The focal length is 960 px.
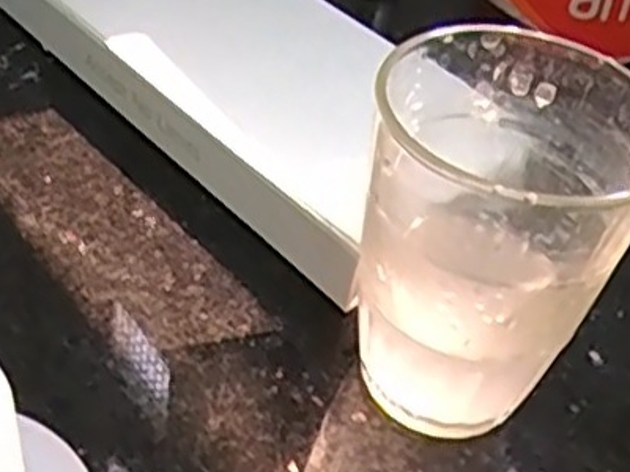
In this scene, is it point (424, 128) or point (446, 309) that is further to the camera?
point (424, 128)

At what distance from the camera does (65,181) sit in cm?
31.6

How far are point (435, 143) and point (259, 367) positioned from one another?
3.14 inches

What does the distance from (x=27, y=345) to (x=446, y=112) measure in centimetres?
13.1

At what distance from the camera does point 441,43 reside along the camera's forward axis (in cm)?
23.5

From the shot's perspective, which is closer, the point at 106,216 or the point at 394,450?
the point at 394,450

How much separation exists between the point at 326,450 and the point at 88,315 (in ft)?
0.26

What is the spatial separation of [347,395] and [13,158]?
0.464 ft

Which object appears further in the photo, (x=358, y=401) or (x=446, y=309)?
(x=358, y=401)

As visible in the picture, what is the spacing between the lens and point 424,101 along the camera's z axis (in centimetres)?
24.2

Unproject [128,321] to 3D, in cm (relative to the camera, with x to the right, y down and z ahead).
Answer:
(-5.4, 2.5, 27.7)

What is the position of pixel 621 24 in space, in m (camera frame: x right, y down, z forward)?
(0.137, -0.095, 0.431)

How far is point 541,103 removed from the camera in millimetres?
248

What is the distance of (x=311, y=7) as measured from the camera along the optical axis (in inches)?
15.62

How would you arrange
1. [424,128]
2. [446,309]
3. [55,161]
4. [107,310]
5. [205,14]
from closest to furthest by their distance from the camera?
[446,309] → [424,128] → [107,310] → [55,161] → [205,14]

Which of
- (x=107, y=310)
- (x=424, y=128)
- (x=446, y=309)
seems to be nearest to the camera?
(x=446, y=309)

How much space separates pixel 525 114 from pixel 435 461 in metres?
0.09

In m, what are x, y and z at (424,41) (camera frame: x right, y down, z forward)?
(0.026, -0.047, 0.231)

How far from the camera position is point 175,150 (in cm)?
32.1

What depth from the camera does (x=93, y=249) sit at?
0.30 m

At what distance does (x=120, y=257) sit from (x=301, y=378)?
6.9 cm

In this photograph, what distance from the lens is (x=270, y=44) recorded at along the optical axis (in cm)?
39.0

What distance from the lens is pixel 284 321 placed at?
0.29 metres
